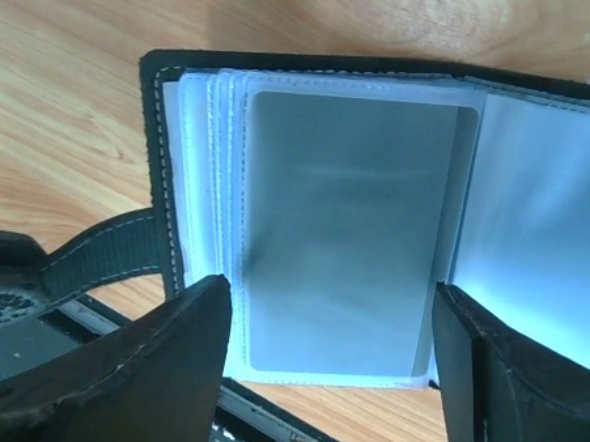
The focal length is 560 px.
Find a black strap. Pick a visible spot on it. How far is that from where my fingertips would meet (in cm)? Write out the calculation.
Where the fingertips would meet: pixel (328, 291), depth ≈ 14.9 cm
Black strap: pixel (113, 253), depth ≈ 14.8 cm
Forward = object depth - fingertip depth = 14.8 - 14.9 = -0.1 cm
Right of the fingertips ≈ -5.7 cm
Down from the fingertips ≈ -1.0 cm
Total distance = √(forward² + right² + down²) = √((-0.1)² + (-5.7)² + (-1.0)²) = 5.8 cm
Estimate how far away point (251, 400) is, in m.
0.24
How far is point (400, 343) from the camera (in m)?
0.17
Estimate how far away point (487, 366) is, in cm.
8.9
